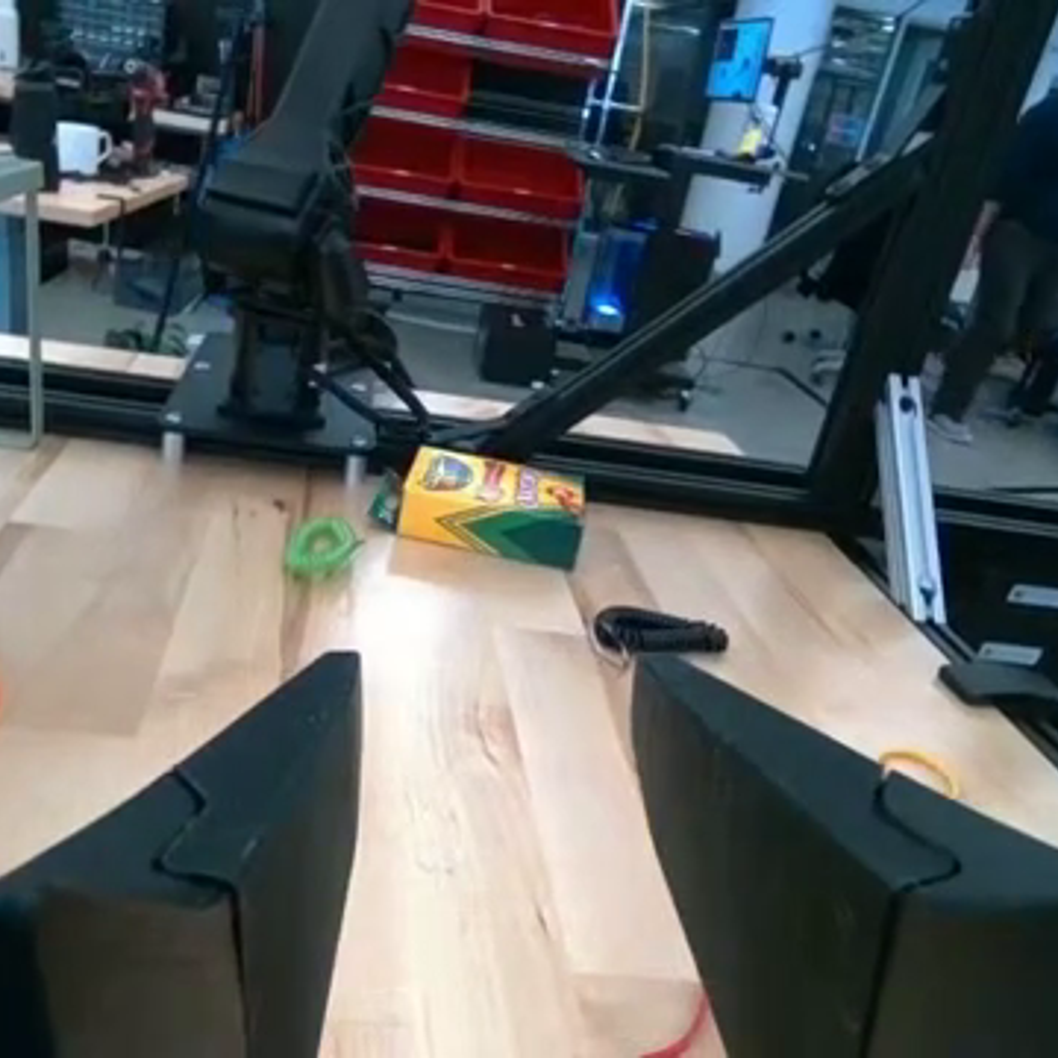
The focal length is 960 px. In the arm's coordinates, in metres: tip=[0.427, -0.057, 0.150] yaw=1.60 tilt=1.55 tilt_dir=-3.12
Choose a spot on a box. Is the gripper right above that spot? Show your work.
Box: at (498, 509)
Where the gripper would land: below the picture
Gap right in the picture ≈ 0.045 m
Gap up in the picture ≈ 0.375 m
Picture right, in the arm's axes = (cos(yaw), sin(yaw)) = (cos(1.60), sin(1.60)) = (-0.029, 1.000)
Picture up, in the arm's axes = (-sin(yaw), cos(yaw)) = (-1.000, -0.029)
Move = gap right × picture right + gap up × picture up = 0.045 × (-0.029, 1.000) + 0.375 × (-1.000, -0.029) = (-0.376, 0.034) m
Goal = tip + move = (0.427, -0.057) + (-0.376, 0.034) = (0.051, -0.023) m
Length of the move = √((-0.376)² + 0.034²) = 0.378 m
Lined up (within 0.02 m)? 0.378 ≥ 0.02, so no
